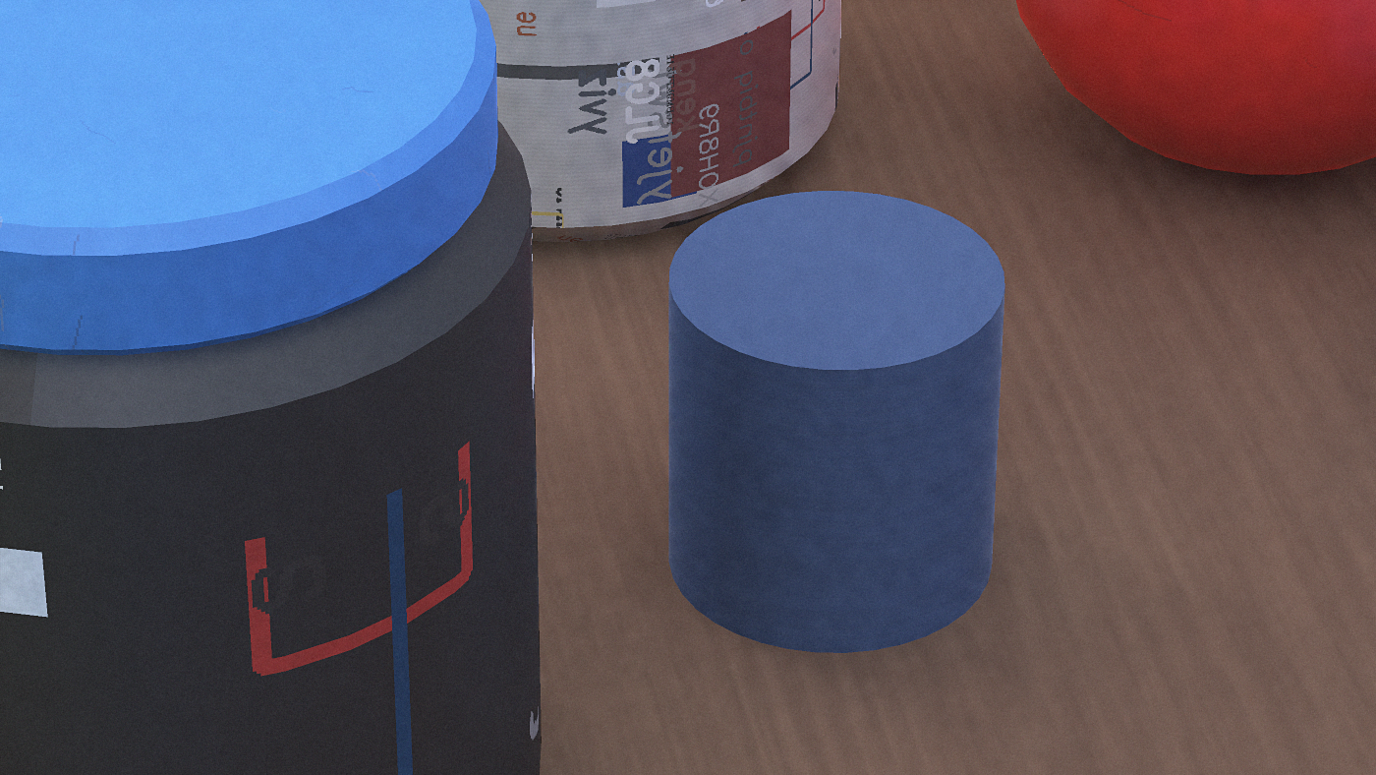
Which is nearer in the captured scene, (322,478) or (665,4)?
(322,478)

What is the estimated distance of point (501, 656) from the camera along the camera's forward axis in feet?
1.68

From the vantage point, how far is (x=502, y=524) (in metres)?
0.51

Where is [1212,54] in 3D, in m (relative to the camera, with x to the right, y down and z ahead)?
(0.070, -0.045, 0.627)

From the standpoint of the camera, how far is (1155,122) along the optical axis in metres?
0.64

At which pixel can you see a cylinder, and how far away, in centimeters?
(833, 419), 55.1 centimeters

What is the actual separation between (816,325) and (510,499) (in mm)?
63

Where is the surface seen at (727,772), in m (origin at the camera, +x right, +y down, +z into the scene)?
(0.005, 0.045, 0.550)

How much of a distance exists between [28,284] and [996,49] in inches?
10.26

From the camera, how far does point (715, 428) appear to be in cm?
55.9

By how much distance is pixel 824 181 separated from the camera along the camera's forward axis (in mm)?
662

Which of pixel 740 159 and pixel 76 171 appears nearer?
pixel 76 171

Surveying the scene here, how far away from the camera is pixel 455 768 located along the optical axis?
511 millimetres

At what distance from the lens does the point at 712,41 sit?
2.069 feet

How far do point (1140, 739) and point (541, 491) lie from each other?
8.9 centimetres

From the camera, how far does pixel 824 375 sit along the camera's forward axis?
547mm

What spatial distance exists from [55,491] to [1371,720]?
0.566 ft

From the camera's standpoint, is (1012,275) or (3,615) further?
(1012,275)
